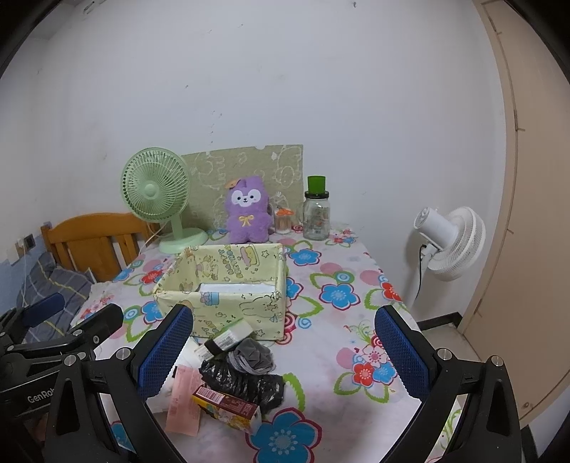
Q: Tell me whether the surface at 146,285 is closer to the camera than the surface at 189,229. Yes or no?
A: yes
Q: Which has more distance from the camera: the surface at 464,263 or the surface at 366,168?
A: the surface at 366,168
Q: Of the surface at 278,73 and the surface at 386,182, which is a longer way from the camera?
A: the surface at 386,182
